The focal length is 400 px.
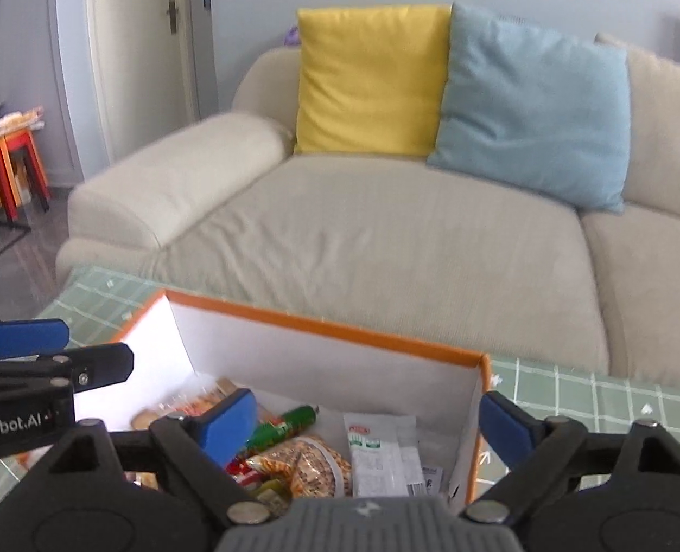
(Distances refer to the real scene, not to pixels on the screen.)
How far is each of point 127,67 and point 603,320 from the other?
2.614 meters

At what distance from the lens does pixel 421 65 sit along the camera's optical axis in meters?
0.844

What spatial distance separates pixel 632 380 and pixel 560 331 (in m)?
0.120

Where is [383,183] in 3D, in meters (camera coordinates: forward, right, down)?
(0.808, 0.086, -0.189)

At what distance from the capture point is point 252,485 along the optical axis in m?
0.275

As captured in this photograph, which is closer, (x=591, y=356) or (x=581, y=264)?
(x=591, y=356)

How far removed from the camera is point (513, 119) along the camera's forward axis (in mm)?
752

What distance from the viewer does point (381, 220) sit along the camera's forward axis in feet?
2.218

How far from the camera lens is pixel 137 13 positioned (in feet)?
6.201

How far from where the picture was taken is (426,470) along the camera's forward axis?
316 mm

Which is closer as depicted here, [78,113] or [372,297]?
[372,297]

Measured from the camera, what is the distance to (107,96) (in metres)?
1.907

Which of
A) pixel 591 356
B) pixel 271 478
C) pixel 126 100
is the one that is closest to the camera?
pixel 271 478

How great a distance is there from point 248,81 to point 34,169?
1668mm

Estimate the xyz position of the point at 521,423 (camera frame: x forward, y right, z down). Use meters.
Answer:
(0.095, 0.048, 0.039)

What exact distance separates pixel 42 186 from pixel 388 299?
2.381m

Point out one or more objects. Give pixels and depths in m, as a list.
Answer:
- white sachet (377, 455): 0.296 m
- green sausage stick (283, 424): 0.335 m
- table (620, 400): 0.357 m
- orange-rimmed white box (321, 324): 0.317 m
- brown snack bag (310, 462): 0.270 m

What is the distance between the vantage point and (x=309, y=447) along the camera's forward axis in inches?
11.30
